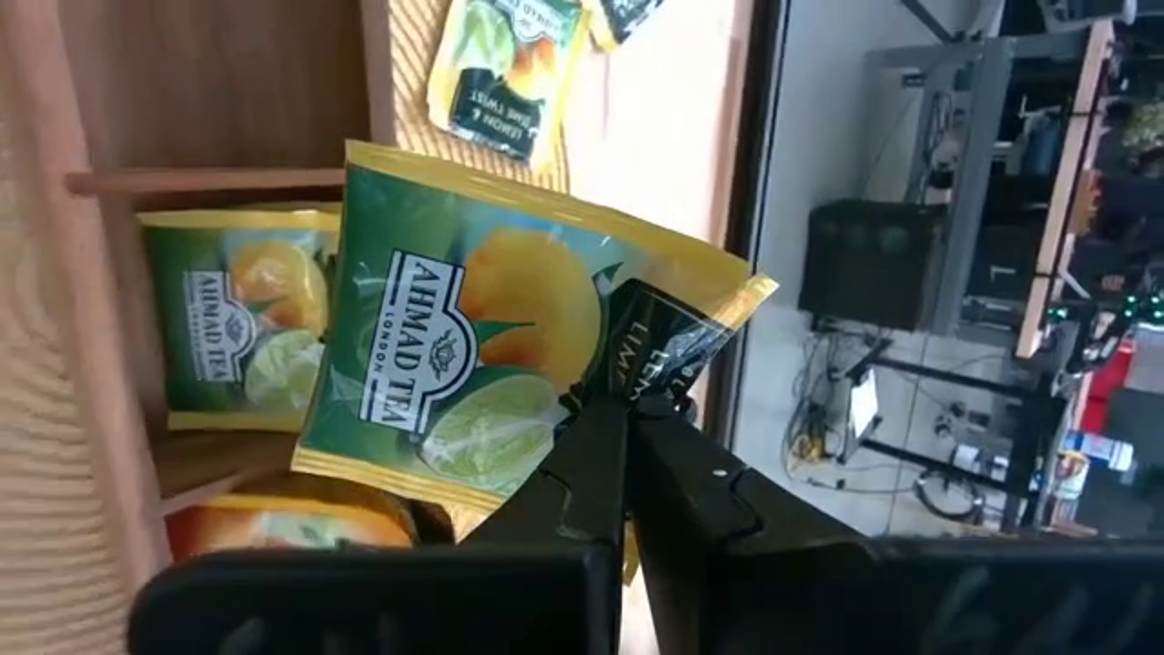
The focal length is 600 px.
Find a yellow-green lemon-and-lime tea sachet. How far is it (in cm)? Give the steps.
Position in the image: (522, 302)
Edges: (334, 307), (686, 390)
Apparent size = sqrt((686 - 334)^2 + (390 - 307)^2) = 362 px
True size ≈ 6.2 cm
Depth = focal length * true size / apparent size = 600 * 6.2 / 362 = 10.3 cm
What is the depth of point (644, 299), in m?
0.101
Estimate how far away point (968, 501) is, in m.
3.005
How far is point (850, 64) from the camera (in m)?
2.544
